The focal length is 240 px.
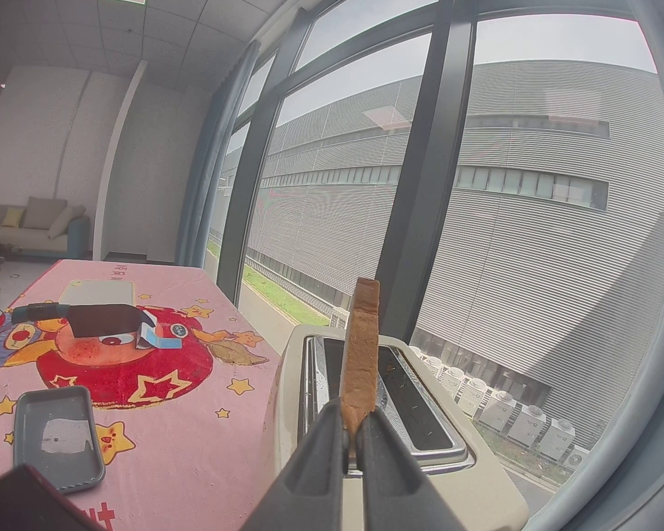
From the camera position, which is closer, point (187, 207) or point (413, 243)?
point (413, 243)

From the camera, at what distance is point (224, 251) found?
172.3cm

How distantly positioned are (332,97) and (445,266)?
3.322 ft

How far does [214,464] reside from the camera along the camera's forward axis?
7.46 inches

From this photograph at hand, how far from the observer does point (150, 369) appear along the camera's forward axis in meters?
0.303

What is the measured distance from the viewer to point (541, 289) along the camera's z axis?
36.5cm

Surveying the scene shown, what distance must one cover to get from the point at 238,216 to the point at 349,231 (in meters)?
1.114

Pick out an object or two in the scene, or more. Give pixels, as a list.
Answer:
- slice (361, 351)

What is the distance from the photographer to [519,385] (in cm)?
37.3

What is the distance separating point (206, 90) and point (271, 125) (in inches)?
98.01

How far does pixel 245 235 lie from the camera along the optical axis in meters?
1.655

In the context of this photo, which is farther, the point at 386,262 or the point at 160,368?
the point at 386,262

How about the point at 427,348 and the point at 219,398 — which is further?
the point at 427,348

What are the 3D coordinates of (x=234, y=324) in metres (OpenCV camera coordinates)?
(-0.236, 0.139, 0.545)

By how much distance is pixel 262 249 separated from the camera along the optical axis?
4.709 feet

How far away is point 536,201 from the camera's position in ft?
1.255

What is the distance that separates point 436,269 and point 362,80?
35.41 inches

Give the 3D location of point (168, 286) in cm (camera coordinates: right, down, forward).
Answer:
(-51.3, 5.9, 66.5)
